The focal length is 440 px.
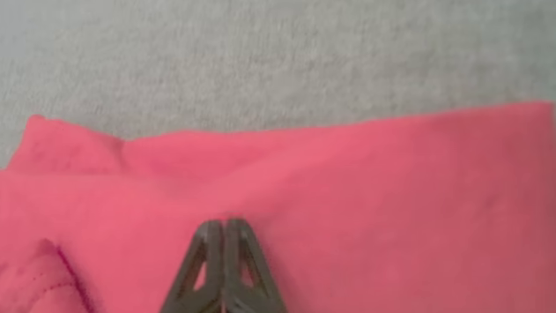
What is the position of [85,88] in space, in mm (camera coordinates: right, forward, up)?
(-96, 210, 34)

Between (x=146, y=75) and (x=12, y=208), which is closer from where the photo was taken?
(x=12, y=208)

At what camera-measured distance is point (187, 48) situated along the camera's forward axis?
18.7cm

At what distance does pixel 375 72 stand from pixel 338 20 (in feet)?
0.086

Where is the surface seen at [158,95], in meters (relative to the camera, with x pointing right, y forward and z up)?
(-0.052, 0.185, 0.026)

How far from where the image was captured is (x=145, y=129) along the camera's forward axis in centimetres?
18.1

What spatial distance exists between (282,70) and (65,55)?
5.51 inches

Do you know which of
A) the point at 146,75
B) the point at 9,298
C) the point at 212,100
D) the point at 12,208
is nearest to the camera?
the point at 9,298

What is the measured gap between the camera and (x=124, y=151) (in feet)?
0.510

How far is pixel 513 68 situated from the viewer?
12.8cm

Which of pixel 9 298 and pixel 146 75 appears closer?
pixel 9 298

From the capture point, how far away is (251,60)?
0.553ft

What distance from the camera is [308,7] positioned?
16.6 centimetres

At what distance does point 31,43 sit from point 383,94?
0.223m

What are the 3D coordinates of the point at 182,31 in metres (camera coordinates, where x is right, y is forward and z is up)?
(-0.042, 0.193, 0.055)

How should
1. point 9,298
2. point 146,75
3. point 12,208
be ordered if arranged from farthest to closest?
point 146,75
point 12,208
point 9,298

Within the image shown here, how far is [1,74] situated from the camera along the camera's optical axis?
260 mm

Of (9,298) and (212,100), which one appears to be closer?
(9,298)

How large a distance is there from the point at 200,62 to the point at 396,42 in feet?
0.252

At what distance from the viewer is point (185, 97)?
0.177 m

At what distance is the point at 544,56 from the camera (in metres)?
0.126

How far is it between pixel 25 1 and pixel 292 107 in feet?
0.771
